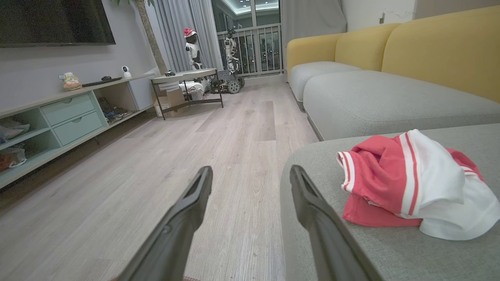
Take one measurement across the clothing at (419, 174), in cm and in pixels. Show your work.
Actual size ≈ 12.5 cm
Edges: (411, 225), (426, 137)
Size in the image = √((426 - 411)² + (225 - 137)²) = 89 px
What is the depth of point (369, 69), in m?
1.714
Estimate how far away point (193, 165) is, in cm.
125.5
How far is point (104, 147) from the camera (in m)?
1.784
